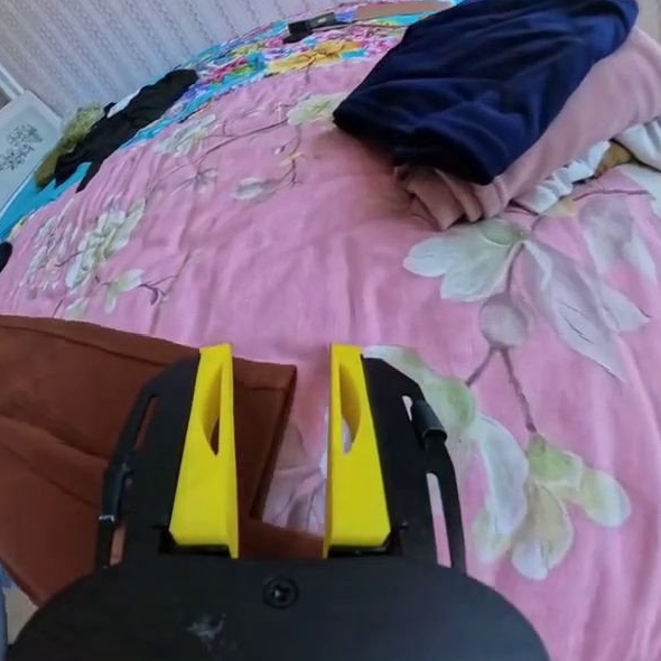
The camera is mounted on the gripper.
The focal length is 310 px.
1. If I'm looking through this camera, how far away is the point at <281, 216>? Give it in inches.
about 11.9 inches
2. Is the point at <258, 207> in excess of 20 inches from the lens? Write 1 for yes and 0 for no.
0
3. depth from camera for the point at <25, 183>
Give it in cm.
about 118.8 centimeters
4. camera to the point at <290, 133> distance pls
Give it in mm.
about 396 millimeters
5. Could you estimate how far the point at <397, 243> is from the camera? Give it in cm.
about 24.7 centimeters
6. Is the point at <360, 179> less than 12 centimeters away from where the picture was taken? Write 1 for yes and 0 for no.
0
